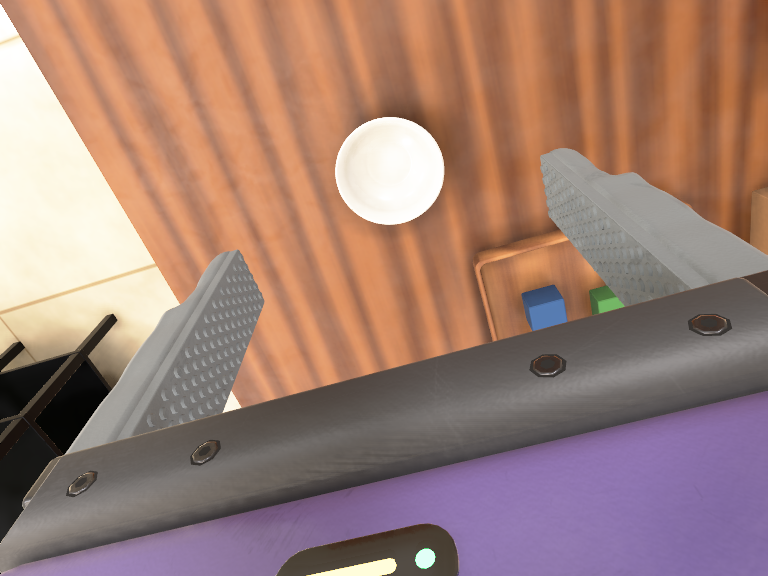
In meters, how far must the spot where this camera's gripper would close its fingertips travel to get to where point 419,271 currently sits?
0.376

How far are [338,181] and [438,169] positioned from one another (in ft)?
0.306

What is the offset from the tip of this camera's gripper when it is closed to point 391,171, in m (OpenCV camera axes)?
(0.004, -0.095, 0.313)

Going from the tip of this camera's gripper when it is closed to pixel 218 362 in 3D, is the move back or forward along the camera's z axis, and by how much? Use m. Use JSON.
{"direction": "back", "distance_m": 0.036}

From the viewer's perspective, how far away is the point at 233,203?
51.9cm

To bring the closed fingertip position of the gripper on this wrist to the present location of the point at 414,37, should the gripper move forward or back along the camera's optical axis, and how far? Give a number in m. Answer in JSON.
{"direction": "forward", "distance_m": 0.262}

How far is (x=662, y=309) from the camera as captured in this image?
0.070m

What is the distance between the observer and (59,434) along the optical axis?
145.9 cm

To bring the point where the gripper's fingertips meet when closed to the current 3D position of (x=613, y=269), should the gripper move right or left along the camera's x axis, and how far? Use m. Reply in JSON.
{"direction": "right", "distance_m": 0.054}

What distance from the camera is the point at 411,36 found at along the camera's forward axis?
0.447 m

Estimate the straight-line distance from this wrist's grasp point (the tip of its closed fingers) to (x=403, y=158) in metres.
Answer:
0.325

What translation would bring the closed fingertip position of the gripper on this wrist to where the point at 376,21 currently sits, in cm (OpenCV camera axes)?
(-1.0, -21.2, 25.6)

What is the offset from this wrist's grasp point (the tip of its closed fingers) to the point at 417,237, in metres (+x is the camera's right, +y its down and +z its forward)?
(0.032, -0.034, 0.355)

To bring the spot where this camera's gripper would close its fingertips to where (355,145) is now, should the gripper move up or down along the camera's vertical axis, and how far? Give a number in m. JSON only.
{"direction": "up", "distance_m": 0.114}

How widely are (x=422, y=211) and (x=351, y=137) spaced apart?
9.5 cm

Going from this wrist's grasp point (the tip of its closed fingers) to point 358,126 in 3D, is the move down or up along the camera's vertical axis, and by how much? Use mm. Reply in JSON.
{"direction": "up", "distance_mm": 134}

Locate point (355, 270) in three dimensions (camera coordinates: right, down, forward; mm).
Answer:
(-31, -19, 558)

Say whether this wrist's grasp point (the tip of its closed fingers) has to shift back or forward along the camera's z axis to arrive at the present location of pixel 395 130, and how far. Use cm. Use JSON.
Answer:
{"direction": "forward", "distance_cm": 28.9}

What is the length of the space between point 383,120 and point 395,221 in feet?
0.311

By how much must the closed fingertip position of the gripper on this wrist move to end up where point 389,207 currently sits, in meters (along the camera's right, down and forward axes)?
(0.002, -0.060, 0.319)
